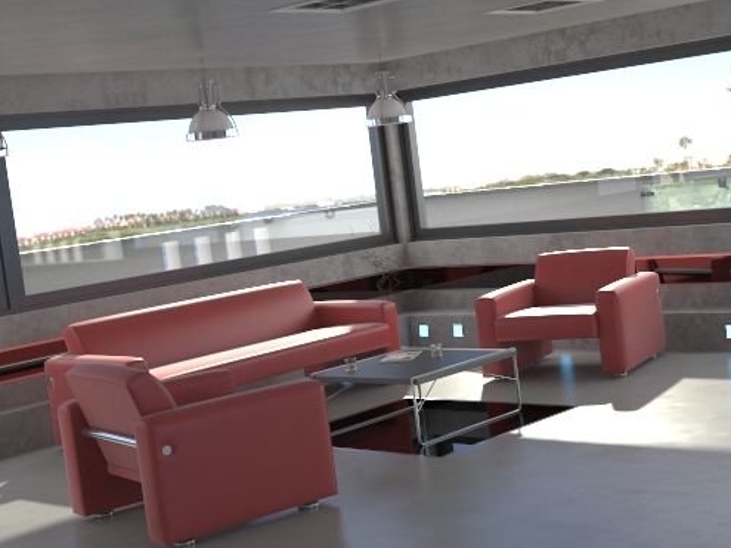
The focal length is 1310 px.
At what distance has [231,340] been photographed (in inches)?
406

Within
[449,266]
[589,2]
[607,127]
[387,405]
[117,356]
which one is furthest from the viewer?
[449,266]

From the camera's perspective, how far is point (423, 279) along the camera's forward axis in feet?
42.3

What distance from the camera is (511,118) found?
39.5 feet

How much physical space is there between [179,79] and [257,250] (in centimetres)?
171

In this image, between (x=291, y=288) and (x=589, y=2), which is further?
(x=291, y=288)

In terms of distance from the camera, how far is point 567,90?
11553mm

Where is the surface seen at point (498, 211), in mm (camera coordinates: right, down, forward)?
(1259, -586, 12320)

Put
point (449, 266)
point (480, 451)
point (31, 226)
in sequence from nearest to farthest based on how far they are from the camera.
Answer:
point (480, 451) → point (31, 226) → point (449, 266)

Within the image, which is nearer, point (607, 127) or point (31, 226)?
point (31, 226)

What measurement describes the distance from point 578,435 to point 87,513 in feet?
9.46

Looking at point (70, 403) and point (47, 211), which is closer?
point (70, 403)

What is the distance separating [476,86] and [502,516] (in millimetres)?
6586

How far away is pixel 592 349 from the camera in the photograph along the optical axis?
1102 cm

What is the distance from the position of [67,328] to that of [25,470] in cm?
111

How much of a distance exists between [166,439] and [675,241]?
568 cm

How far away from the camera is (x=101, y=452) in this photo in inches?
289

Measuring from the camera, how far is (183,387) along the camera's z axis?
7.62 m

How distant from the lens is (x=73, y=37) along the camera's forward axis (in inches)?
287

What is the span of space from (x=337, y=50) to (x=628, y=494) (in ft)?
15.3

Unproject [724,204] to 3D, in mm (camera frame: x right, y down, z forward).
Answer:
(2953, -572, 10605)

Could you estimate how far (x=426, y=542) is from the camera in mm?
6074

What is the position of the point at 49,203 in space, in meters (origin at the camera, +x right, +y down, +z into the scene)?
(-2.46, -0.55, 10.44)
